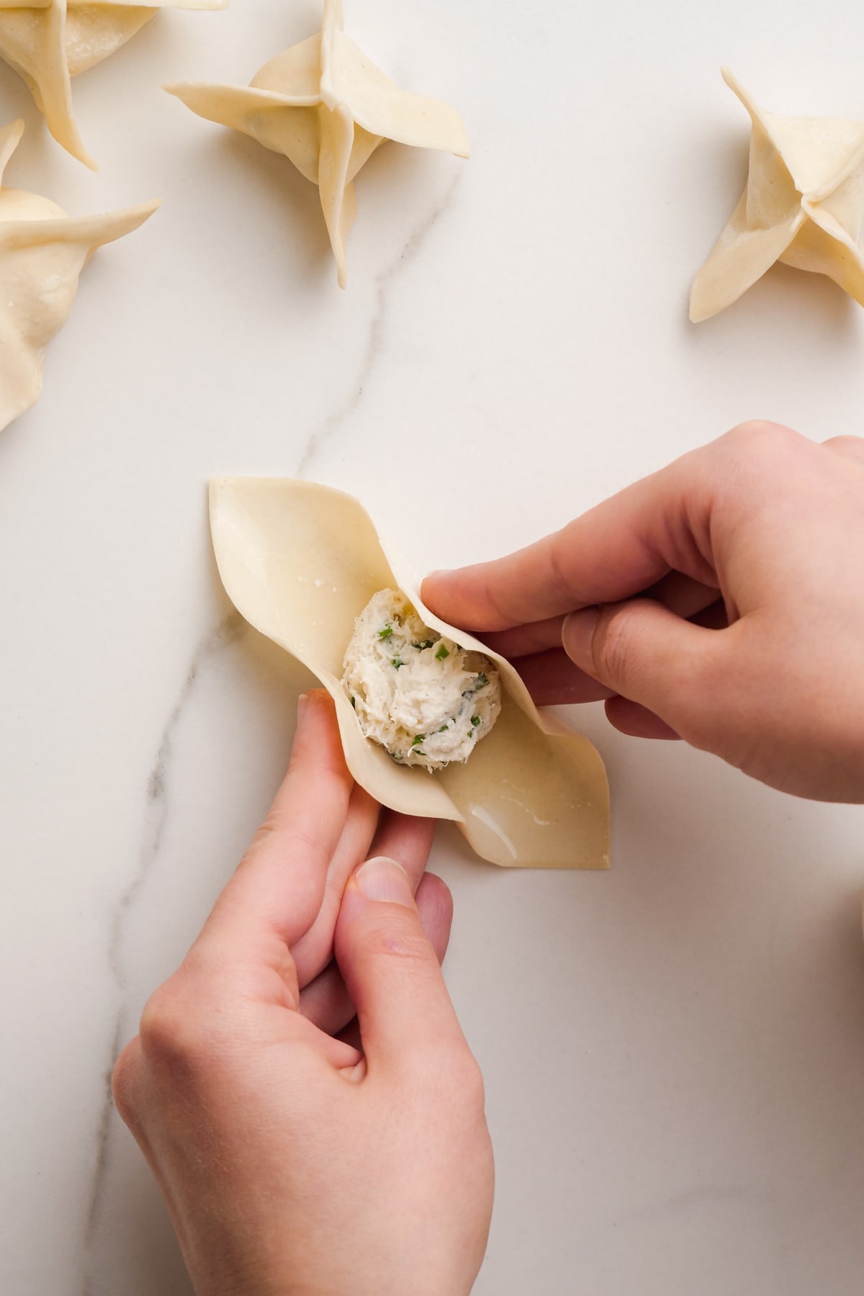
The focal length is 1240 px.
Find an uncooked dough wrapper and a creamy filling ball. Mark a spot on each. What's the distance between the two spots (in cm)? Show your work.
Uncooked dough wrapper: at (315, 617), depth ≈ 27.2 cm
Creamy filling ball: at (417, 686), depth ≈ 25.9 cm
Offset across the image ≈ 2.7 cm
Depth offset = 27.2 - 25.9 = 1.3 cm
Distance = sqrt(offset across the image^2 + depth offset^2) = sqrt(2.7^2 + 1.3^2) = 3.0 cm
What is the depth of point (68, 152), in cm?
27.1
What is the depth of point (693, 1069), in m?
0.283
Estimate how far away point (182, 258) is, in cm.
27.4
